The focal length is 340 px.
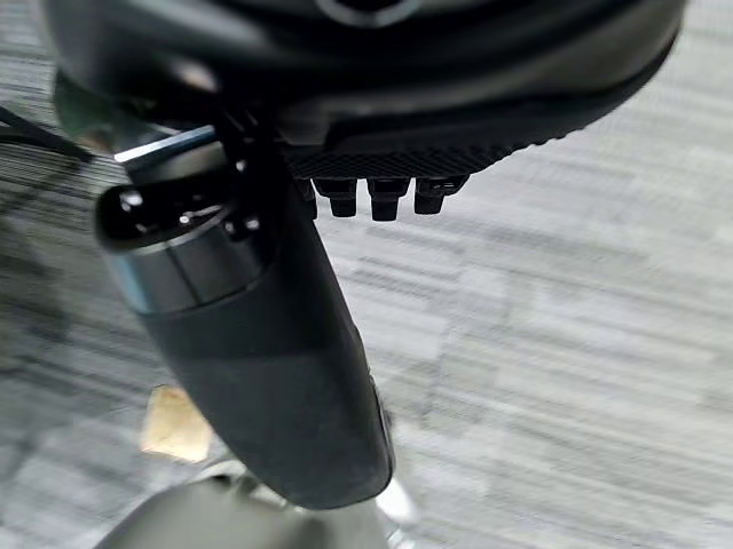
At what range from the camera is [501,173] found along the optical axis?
0.64m

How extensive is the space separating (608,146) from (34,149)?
45.37 inches

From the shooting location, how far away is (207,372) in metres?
0.07

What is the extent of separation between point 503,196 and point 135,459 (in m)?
0.83

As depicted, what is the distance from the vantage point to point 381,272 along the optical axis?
639mm

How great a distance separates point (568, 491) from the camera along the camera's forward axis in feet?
1.88

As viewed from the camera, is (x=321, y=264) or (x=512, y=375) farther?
(x=512, y=375)

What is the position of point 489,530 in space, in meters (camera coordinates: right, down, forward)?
(0.207, 0.408, 0.575)

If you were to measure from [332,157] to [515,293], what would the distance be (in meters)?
0.61

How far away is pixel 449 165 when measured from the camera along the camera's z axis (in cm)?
7.7

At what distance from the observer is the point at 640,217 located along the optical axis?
0.61m

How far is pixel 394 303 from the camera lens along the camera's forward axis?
63.1cm

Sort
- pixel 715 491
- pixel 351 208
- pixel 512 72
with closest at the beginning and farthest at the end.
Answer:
1. pixel 512 72
2. pixel 351 208
3. pixel 715 491

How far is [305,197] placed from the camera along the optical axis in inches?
3.98

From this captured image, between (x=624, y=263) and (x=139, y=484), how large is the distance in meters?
0.95

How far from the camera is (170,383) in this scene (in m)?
0.64

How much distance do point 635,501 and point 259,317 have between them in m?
0.77

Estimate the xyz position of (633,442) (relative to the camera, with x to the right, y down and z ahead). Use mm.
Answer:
(448, 261, 574)

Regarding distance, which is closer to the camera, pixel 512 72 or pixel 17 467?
pixel 512 72

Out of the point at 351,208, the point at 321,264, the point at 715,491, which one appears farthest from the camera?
the point at 715,491

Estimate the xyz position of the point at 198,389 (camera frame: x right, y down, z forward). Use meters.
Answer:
(-0.033, 0.021, 0.069)

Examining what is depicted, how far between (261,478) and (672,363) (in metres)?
0.74
